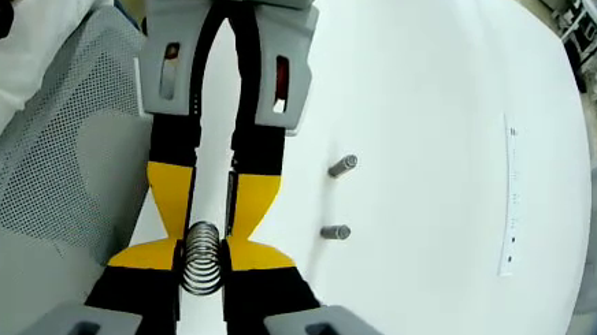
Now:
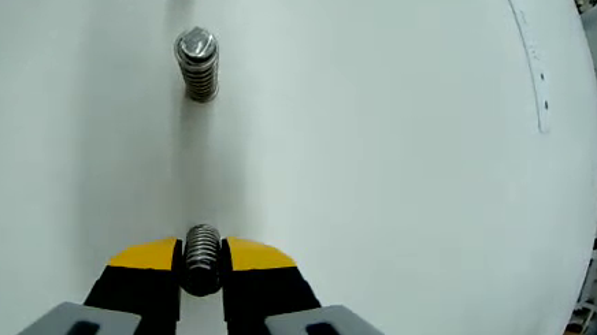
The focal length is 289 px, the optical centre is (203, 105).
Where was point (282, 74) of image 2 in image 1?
[361, 231]
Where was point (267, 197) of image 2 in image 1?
[339, 283]
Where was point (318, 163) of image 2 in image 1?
[363, 272]
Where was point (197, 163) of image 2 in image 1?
[316, 264]
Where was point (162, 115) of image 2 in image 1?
[307, 240]
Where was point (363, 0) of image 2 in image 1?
[409, 197]
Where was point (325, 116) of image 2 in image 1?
[372, 253]
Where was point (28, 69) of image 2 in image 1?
hidden
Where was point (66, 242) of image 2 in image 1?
hidden
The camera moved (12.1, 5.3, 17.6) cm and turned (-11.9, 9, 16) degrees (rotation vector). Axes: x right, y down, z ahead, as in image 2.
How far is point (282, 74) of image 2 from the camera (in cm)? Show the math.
Same point in image 1: (361, 231)
Lens distortion: too large to triangulate
Depth by eye ≈ 15.5 cm
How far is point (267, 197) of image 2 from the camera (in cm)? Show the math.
Same point in image 1: (339, 283)
Lens distortion: too large to triangulate
Depth by eye ≈ 14.2 cm
